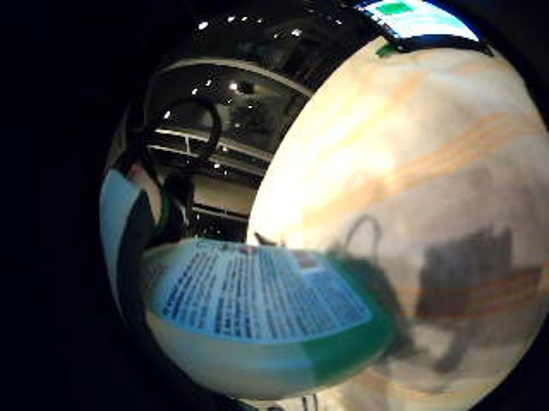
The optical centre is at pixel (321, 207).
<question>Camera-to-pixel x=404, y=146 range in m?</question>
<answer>0.075 meters.</answer>
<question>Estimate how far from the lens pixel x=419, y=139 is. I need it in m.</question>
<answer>0.066 meters.</answer>
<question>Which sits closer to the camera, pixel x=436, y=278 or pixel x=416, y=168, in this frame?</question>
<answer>Pixel x=436, y=278.</answer>
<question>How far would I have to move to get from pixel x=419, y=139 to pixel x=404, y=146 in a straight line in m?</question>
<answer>0.012 meters.</answer>
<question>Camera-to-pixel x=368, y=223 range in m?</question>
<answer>0.089 meters.</answer>
